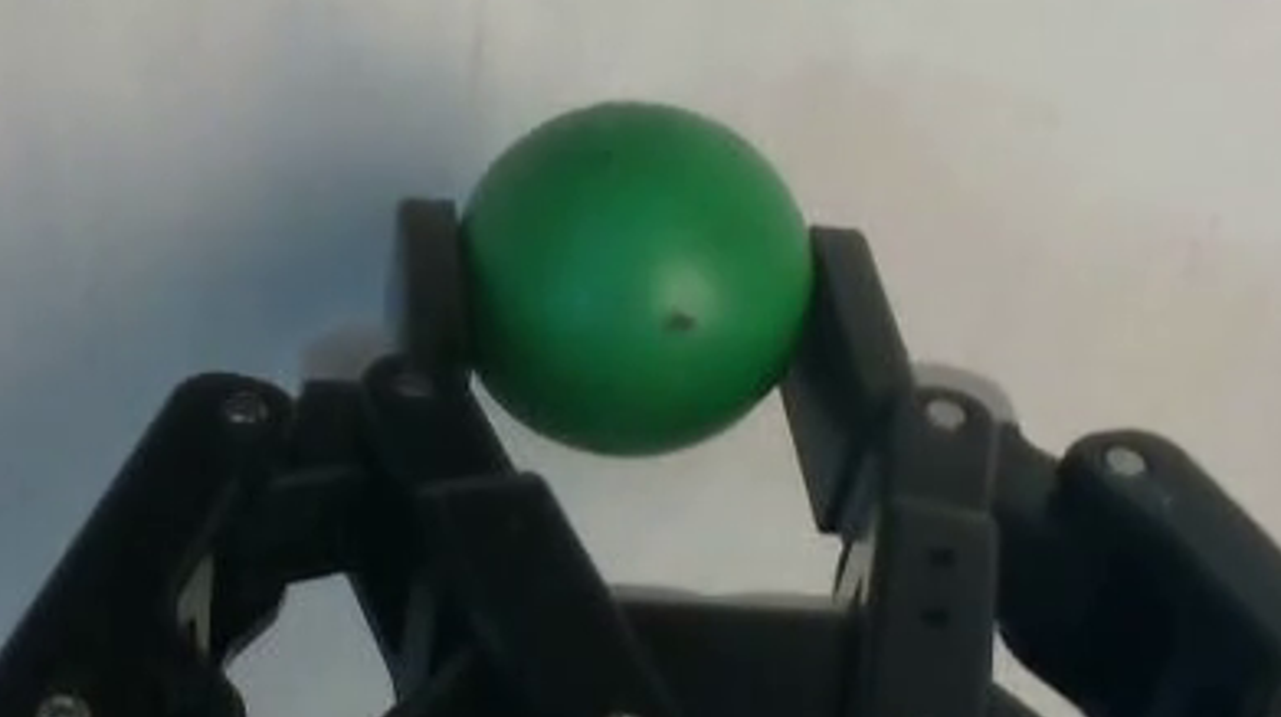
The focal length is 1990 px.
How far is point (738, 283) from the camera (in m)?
0.207
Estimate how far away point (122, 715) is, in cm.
15.3
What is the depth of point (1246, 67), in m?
0.311
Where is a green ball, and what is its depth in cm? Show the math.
Pixel: (633, 240)
Edge pixels: (627, 102), (651, 455)
Size in the image = √((651 − 627)² + (455 − 102)²) = 354 px
Actual size ≈ 3.8 cm
Distance = focal length × actual size ÷ size in the image = 1990 × 3.8 ÷ 354 = 21.4 cm
